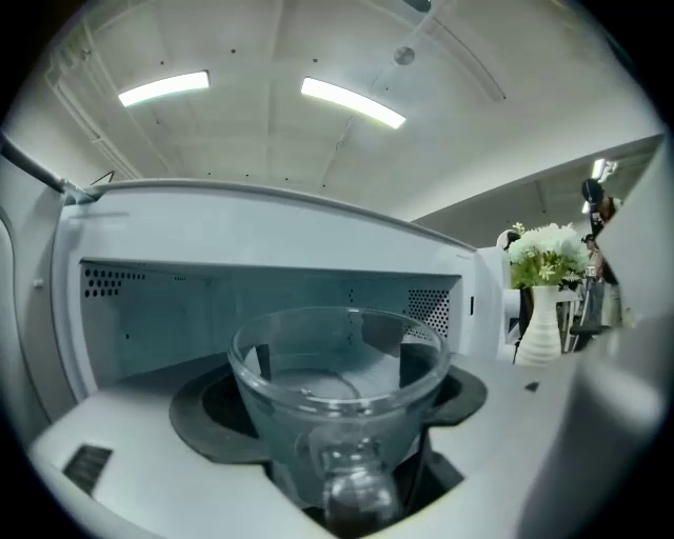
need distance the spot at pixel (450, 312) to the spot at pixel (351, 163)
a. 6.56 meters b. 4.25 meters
b

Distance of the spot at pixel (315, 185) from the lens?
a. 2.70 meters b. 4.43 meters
b

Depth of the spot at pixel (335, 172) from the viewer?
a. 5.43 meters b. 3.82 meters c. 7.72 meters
b

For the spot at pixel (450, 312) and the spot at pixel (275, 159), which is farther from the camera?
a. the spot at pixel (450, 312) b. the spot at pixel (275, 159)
b

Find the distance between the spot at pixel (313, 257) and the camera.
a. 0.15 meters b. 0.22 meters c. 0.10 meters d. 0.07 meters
d

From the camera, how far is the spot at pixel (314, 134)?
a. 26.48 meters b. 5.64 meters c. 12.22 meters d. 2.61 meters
d

